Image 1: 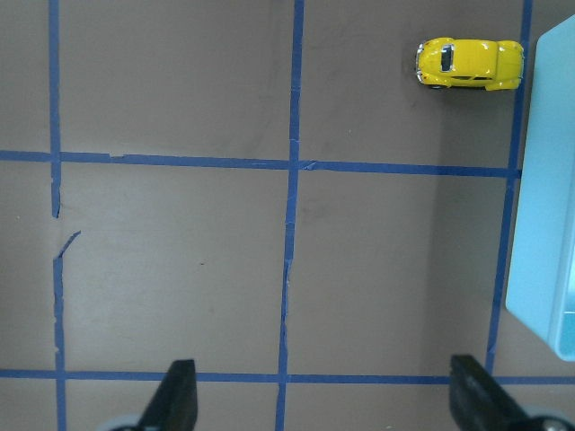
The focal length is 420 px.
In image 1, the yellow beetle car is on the right.
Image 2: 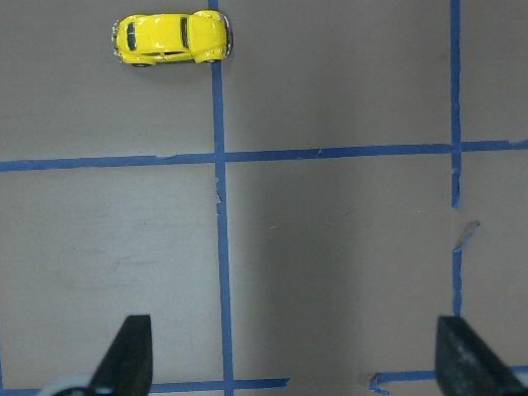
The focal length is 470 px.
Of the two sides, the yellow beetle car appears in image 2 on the left.
